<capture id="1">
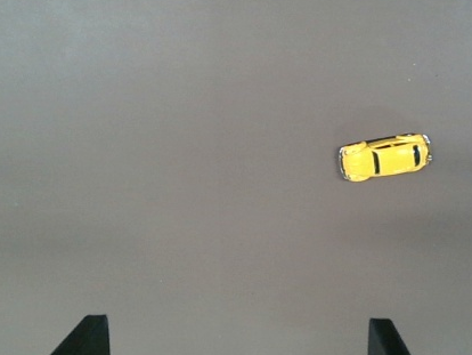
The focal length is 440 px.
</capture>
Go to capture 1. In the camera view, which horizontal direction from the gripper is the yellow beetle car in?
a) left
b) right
b)
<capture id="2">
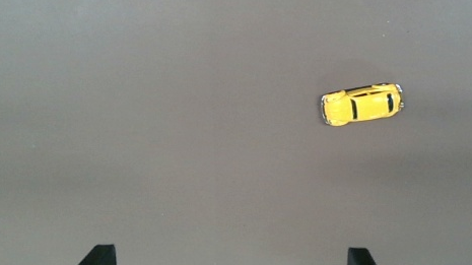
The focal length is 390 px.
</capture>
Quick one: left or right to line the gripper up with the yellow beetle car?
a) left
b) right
b)
